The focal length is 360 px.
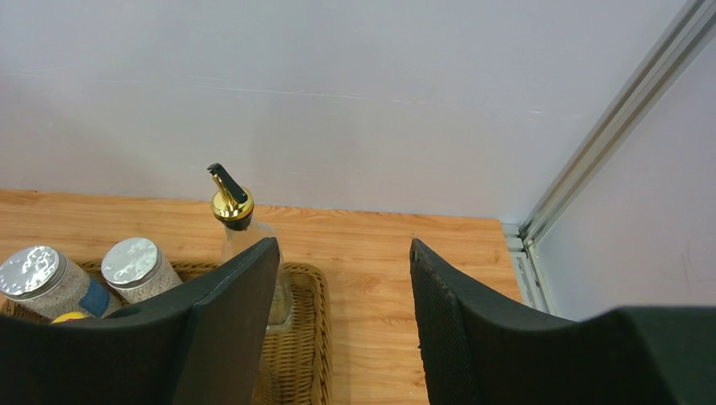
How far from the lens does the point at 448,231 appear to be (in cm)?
63.8

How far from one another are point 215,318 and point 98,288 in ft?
1.513

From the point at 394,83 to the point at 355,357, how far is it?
367 mm

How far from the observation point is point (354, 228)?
2.064 feet

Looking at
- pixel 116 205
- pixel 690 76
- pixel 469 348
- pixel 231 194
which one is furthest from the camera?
pixel 116 205

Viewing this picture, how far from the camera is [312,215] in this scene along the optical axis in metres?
0.640

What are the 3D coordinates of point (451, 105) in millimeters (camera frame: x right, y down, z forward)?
(129, -126, 483)

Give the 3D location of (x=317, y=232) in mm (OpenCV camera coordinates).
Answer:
(-64, 55, 619)

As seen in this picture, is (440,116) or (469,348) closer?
(469,348)

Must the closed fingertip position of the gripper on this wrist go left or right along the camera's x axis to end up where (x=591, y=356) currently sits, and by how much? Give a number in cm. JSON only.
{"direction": "right", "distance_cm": 3.0}

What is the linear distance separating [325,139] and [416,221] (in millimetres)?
230

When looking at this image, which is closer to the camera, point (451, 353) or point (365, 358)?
point (451, 353)

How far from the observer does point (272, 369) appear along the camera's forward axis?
0.469 metres

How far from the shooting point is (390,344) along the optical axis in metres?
0.508

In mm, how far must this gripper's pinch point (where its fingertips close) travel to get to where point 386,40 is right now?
339

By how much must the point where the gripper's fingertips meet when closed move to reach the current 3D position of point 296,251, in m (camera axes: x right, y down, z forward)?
(-0.088, 0.065, 0.443)

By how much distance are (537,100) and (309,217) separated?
39.3 centimetres

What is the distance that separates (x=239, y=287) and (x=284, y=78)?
1.313 feet

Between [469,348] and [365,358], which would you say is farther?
[365,358]

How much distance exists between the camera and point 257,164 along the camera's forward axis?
0.572 m

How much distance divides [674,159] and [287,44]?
460mm

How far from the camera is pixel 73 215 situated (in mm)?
602

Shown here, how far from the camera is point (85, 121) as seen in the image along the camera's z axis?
51.2 cm

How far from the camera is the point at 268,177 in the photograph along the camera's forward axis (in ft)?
1.949

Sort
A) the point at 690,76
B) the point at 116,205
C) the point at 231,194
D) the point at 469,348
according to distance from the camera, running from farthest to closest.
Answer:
the point at 116,205
the point at 690,76
the point at 231,194
the point at 469,348

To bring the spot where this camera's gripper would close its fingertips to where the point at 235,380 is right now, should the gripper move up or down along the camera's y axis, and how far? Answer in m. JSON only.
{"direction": "down", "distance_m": 0.030}

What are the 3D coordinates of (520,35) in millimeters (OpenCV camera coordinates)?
(188, -187, 409)
